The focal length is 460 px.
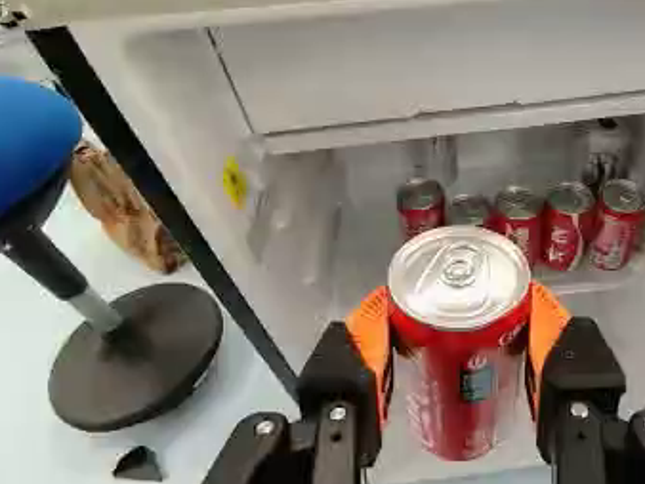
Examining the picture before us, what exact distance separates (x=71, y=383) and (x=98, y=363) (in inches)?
2.03

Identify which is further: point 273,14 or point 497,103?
point 497,103

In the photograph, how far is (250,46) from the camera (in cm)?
31.3

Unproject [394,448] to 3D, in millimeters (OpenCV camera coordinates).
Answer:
(122, 354, 788)

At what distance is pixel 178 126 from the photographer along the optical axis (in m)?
0.299

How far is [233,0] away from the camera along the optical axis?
8.71 inches

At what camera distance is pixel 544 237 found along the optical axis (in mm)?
479

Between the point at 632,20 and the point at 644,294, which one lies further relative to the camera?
the point at 644,294

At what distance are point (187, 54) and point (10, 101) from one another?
1.580 feet

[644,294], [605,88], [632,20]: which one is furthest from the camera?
[644,294]

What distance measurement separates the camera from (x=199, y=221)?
0.337 m

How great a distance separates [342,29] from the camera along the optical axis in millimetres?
296

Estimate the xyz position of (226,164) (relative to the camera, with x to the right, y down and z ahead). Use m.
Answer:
(-0.064, -0.055, 0.351)

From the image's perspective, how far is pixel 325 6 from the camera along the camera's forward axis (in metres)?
0.217

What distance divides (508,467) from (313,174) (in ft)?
1.918

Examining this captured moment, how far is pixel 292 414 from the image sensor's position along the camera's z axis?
2.959 feet

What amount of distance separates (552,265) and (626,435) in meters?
0.436

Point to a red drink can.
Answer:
[460, 380]
